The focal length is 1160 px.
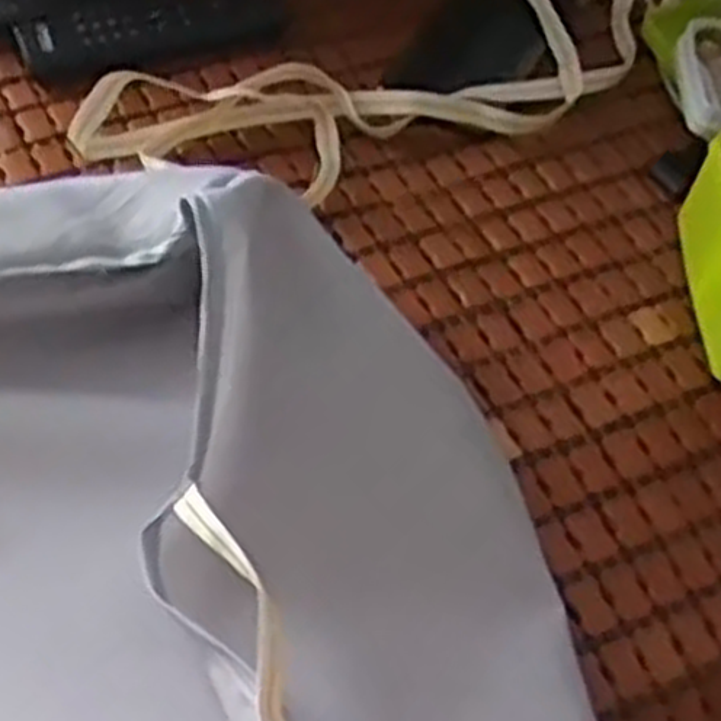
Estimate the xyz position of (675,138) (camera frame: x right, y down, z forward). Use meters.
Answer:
(0.189, -0.133, 0.712)

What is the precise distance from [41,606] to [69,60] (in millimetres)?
350

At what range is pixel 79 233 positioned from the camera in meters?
0.524

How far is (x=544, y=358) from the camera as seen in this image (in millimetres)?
594

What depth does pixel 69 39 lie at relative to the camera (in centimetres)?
66.9

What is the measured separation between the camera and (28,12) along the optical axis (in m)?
0.678

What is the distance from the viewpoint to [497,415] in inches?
22.28

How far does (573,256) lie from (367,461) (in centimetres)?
20.5

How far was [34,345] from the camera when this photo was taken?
52.7 centimetres

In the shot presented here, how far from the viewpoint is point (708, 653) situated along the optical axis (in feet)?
1.715

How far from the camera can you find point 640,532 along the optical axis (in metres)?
0.546

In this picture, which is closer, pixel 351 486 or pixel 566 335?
pixel 351 486

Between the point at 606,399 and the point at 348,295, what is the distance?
0.141m

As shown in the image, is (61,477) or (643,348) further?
(643,348)

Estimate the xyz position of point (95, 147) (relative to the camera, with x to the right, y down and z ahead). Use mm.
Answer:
(-147, -118, 636)

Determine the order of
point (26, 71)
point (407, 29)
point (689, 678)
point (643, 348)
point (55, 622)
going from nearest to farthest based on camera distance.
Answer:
point (55, 622)
point (689, 678)
point (643, 348)
point (26, 71)
point (407, 29)

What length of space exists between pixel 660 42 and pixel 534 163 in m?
0.134

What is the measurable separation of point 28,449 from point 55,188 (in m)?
0.127

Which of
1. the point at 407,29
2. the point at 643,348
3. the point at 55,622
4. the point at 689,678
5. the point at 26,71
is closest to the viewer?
the point at 55,622

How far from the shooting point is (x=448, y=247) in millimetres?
629

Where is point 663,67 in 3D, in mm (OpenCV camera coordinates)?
(190, -185, 746)

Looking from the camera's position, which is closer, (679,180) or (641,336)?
(641,336)

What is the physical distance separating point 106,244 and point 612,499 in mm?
263
